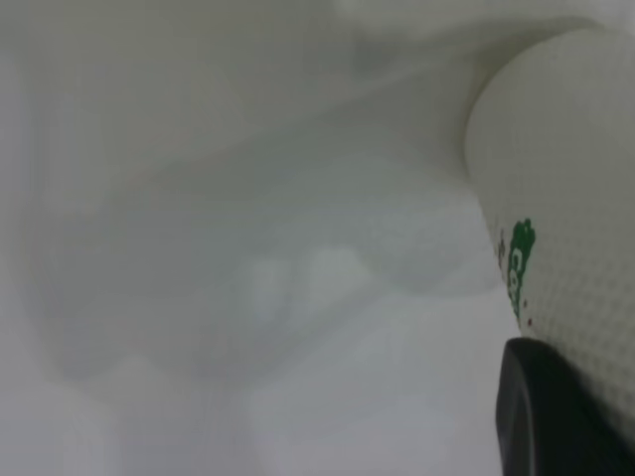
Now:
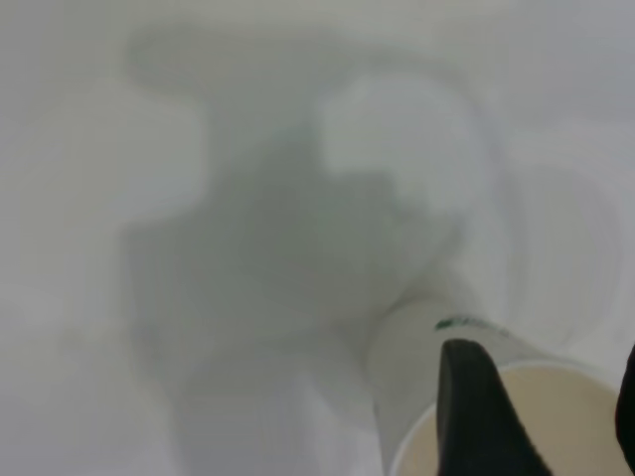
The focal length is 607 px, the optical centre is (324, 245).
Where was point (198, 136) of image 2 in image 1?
out of view
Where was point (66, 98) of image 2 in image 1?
out of view
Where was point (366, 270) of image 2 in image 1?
out of view
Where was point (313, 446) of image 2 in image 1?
[323, 237]
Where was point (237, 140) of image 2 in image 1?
out of view
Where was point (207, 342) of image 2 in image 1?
[163, 39]
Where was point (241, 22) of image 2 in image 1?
out of view
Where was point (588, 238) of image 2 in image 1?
out of view
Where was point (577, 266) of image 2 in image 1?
out of view
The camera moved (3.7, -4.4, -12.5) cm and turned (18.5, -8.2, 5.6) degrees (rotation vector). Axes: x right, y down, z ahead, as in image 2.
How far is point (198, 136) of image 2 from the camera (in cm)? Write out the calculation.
In image 1: out of view, so can't triangulate
Estimated depth ≈ 28.0 cm
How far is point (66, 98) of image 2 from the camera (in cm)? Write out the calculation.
In image 1: out of view, so can't triangulate
Estimated depth ≈ 27.0 cm
